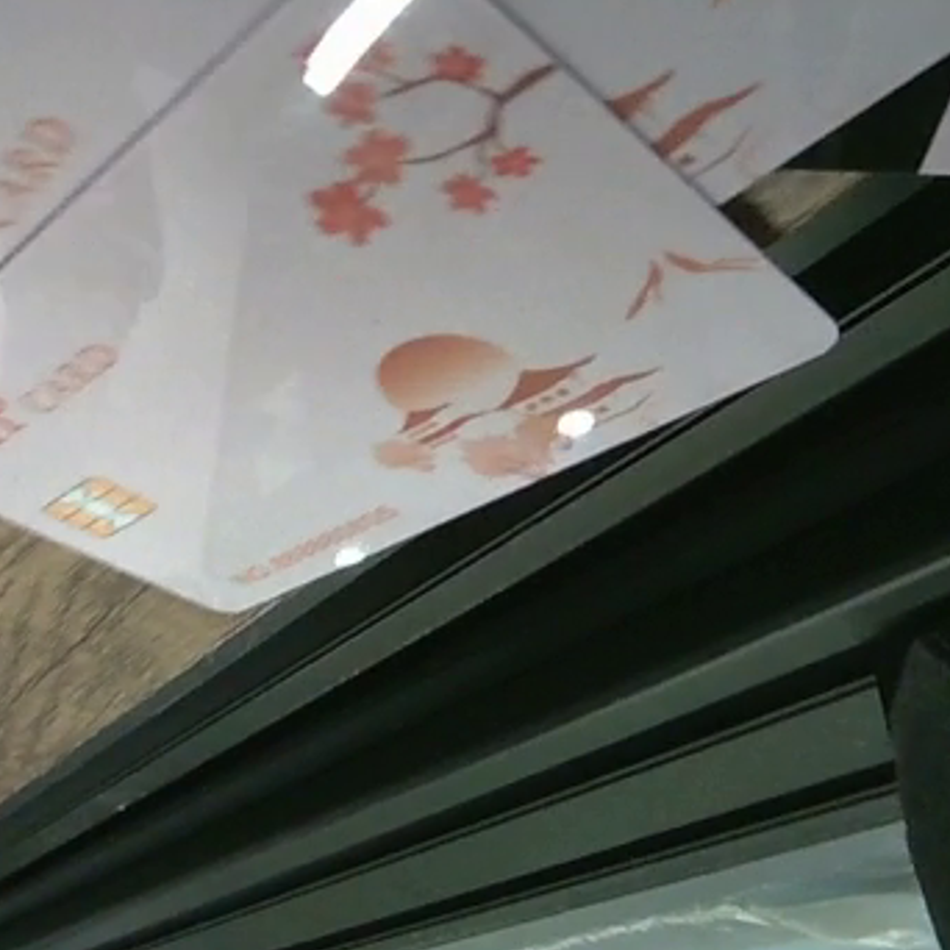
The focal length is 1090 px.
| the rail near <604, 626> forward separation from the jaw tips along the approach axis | 42 millimeters |
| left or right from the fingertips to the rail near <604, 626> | right |
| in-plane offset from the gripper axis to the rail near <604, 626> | right: 28 millimeters / down: 27 millimeters |
